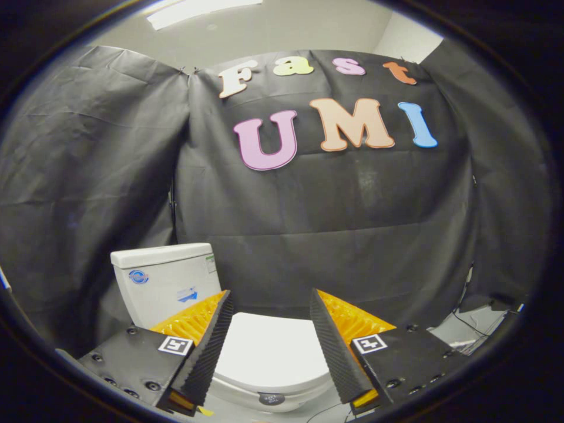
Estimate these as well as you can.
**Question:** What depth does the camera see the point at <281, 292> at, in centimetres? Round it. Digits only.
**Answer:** 80

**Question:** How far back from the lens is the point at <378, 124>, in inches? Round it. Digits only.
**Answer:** 29

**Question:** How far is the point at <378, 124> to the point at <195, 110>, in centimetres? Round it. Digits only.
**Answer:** 99

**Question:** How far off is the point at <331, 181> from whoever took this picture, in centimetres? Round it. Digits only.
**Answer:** 79

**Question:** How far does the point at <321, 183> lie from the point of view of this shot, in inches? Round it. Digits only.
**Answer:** 32

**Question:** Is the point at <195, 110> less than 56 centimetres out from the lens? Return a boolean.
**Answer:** False

